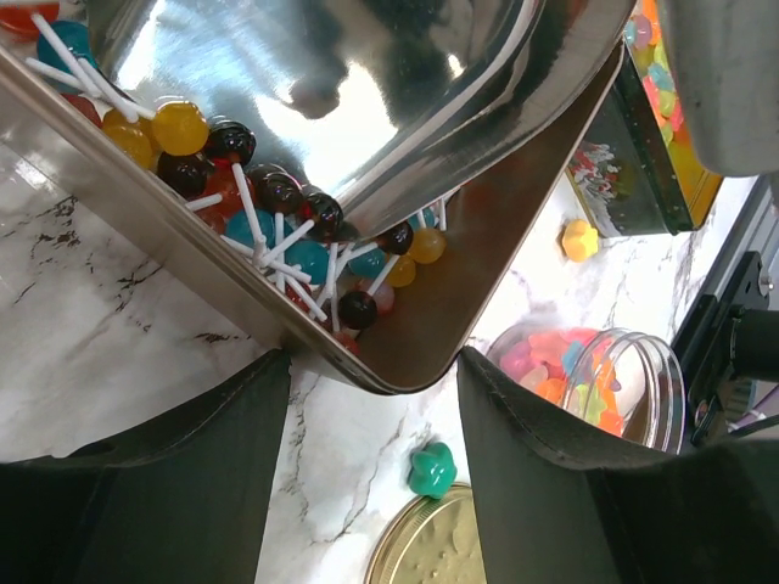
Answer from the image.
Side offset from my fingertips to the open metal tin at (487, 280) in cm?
Right 4 centimetres
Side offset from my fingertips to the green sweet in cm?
Right 2 centimetres
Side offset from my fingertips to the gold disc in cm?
Right 2 centimetres
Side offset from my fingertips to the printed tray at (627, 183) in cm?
Right 13 centimetres
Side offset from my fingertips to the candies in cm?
Left 2 centimetres
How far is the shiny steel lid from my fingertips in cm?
Roughly 9 centimetres
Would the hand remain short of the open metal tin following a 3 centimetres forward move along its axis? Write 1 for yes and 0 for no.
0
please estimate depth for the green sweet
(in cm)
Roughly 20 centimetres
